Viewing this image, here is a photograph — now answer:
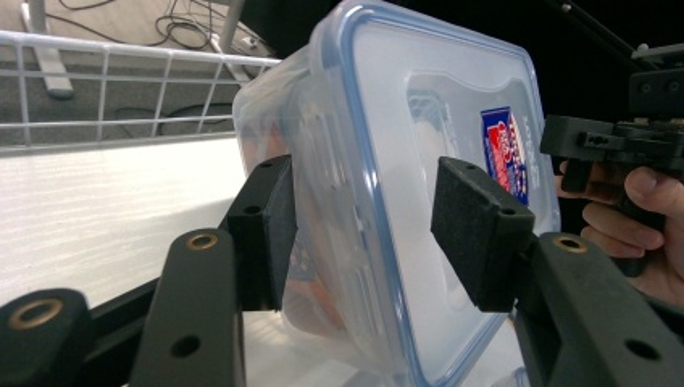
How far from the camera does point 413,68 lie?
157 mm

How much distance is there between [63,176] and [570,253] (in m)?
0.184

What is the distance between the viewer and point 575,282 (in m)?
0.063

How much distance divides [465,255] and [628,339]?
0.043 metres

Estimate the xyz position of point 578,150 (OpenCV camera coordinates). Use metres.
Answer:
(0.141, -0.026, 0.208)

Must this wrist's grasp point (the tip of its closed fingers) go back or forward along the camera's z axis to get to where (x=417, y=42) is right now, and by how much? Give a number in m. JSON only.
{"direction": "forward", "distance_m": 0.053}

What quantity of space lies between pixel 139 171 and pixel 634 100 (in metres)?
0.322

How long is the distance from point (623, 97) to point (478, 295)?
1.179 m

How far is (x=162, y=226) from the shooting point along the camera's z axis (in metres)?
0.156

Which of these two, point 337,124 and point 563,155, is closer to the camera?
point 337,124

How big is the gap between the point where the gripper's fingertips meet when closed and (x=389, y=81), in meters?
0.050

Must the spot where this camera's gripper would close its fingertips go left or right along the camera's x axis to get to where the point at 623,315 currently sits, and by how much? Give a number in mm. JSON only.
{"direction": "right", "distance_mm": 40}

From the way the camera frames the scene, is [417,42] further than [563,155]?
No

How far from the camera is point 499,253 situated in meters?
0.081

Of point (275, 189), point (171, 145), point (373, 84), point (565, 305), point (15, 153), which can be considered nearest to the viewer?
point (565, 305)

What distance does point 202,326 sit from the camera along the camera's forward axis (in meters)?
0.055

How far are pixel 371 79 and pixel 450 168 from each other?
43 millimetres

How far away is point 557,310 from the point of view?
0.060 m

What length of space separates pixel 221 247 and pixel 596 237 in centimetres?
28.5

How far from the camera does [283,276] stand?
91 mm

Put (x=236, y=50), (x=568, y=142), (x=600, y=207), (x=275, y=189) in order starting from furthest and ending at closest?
(x=236, y=50)
(x=600, y=207)
(x=568, y=142)
(x=275, y=189)

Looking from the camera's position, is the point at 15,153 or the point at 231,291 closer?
the point at 231,291

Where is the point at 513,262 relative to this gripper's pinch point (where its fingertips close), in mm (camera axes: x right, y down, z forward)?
(35, 21, -26)

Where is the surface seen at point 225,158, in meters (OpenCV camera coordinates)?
(-0.066, -0.020, 0.197)

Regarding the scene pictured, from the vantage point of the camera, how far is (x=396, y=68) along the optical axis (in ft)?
0.464

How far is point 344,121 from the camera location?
10.2cm

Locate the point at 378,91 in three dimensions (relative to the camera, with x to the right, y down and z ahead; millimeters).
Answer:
(13, -37, 127)
